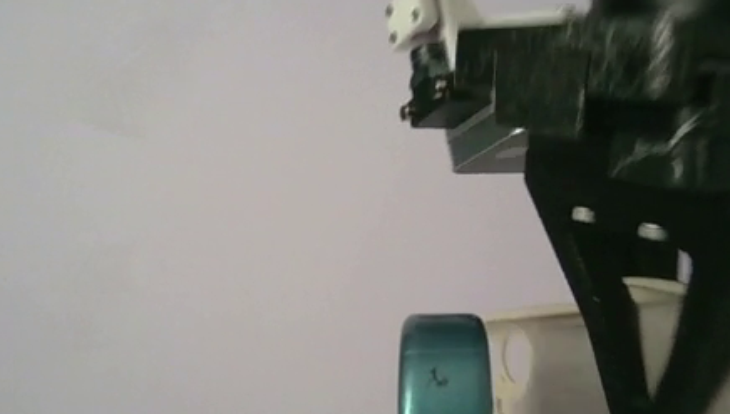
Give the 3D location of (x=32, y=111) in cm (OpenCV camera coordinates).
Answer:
(-26.3, -7.5, 60.7)

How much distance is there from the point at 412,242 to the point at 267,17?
0.668 ft

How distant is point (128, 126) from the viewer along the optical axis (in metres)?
0.586

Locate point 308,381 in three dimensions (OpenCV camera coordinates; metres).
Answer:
(-0.040, 0.129, 0.534)

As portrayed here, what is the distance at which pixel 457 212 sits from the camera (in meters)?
0.518

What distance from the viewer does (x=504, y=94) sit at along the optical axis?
146 millimetres

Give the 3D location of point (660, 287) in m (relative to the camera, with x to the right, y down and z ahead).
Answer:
(0.073, 0.020, 0.171)

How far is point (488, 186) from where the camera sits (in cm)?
51.4

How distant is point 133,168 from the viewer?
58.2cm

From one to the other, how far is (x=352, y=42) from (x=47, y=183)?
26.7 centimetres

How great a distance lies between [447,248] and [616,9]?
37.7cm

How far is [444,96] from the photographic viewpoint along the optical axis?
21.1 cm

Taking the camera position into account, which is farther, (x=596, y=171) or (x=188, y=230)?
(x=188, y=230)

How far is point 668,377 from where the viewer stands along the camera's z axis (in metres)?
0.153

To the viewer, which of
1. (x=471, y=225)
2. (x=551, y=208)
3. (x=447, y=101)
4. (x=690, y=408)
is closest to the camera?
(x=690, y=408)

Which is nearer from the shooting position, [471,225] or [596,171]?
[596,171]

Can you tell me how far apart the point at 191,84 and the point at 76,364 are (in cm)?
23.6

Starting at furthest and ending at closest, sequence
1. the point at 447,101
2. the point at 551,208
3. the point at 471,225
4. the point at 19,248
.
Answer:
the point at 19,248 → the point at 471,225 → the point at 447,101 → the point at 551,208

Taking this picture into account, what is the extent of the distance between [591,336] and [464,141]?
0.079m

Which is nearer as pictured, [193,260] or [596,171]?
[596,171]

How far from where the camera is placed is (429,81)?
21.4cm

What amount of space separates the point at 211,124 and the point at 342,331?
186mm

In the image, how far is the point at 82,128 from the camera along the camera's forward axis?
0.596 meters
